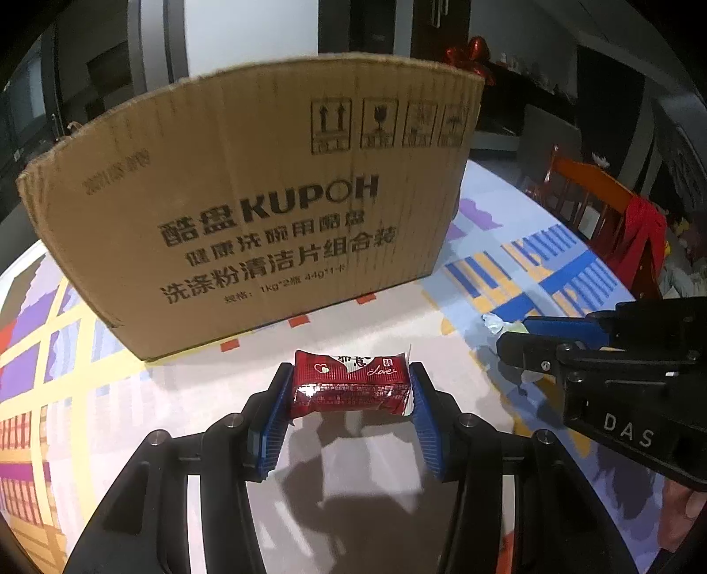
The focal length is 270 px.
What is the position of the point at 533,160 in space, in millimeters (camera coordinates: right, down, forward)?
(962, -734, 1043)

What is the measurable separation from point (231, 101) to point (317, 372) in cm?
10.9

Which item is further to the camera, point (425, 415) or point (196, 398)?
point (196, 398)

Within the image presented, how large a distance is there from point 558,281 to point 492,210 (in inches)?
4.79

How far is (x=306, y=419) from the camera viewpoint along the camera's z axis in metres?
0.138

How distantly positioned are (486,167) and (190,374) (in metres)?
2.902

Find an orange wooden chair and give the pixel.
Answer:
(592, 186)

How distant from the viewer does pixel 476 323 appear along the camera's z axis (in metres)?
0.183

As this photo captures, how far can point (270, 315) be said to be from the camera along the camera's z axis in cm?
16.8

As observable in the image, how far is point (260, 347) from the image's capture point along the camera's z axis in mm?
167

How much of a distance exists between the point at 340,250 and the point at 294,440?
108mm

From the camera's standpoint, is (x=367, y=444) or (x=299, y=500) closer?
(x=299, y=500)

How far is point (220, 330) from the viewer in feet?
0.521

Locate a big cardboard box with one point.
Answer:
(265, 212)

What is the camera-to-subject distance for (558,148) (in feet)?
1.273

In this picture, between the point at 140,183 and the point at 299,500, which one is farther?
the point at 299,500

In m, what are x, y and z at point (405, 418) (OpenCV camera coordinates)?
(0.031, 0.067, 0.140)

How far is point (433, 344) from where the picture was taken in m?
0.171

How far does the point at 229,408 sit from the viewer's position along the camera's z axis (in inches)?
5.48

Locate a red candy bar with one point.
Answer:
[349, 383]

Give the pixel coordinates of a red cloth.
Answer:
(641, 239)
